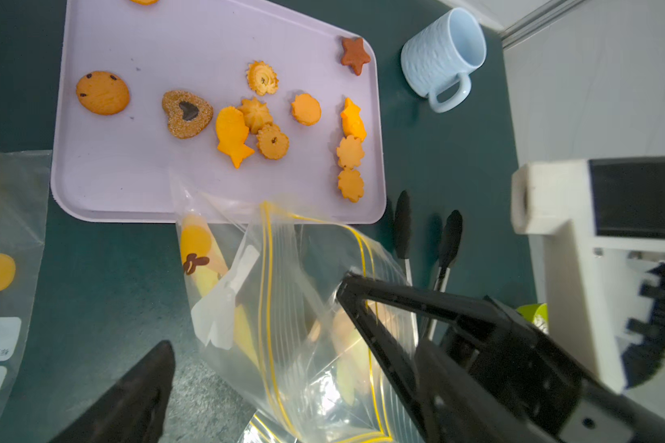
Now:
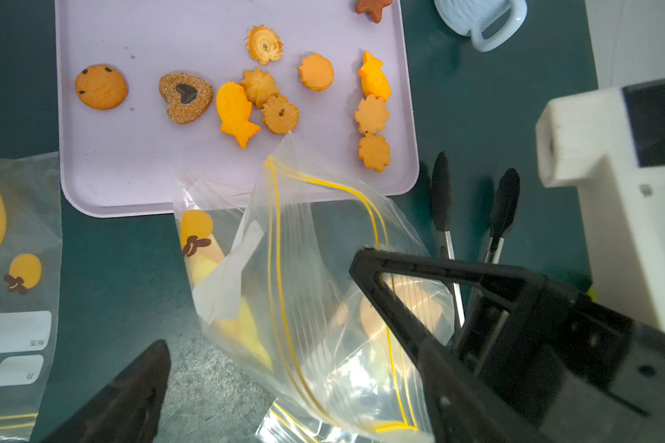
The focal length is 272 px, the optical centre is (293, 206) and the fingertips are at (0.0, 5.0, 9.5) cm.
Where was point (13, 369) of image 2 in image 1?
out of view
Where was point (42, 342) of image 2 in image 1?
[7, 352]
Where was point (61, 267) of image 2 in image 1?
[39, 270]
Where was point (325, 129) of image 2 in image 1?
[309, 160]
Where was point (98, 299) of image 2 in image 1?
[75, 307]
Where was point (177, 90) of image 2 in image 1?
[180, 106]
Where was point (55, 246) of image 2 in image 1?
[35, 247]
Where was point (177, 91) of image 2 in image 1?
[179, 108]
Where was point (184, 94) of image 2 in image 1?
[186, 112]
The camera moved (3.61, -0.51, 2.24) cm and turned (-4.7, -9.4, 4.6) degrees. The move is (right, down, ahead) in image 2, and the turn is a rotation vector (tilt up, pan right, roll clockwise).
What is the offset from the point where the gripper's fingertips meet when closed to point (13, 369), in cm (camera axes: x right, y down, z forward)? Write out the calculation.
Match in image 1: out of view, so can't triangulate
Estimated depth: about 22.0 cm
Right of the camera: about -22.7 cm
Down from the camera: about 12.4 cm
From the fingertips = (right, down, depth) - fingertips = (-22.7, 12.4, 22.0) - (0.0, 5.0, 9.5) = (-22.7, 7.4, 12.5) cm
Between the fingers? no
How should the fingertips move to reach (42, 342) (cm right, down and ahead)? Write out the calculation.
Match in image 1: (7, 352)
Lens distortion: small
With the camera's turn undone = (7, 352) rotated by (4.7, 9.4, -4.6) degrees = (105, 324)
Disparity in x = 105 - 42 = 63 px
Pixels from centre = 105 - 293 = -188 px
Depth = (focal length * move right - pixels from centre * move ahead) / disparity = (272 * 3.61 - (-188) * 2.24) / 63 = (981.92 - (-421.12)) / 63 = 1403.04 / 63 = 22.3 cm
Right of the camera: about -20.6 cm
Down from the camera: about 10.5 cm
From the fingertips = (right, down, depth) - fingertips = (-20.6, 10.5, 22.3) - (0.0, 5.0, 9.5) = (-20.6, 5.5, 12.8) cm
Between the fingers? no
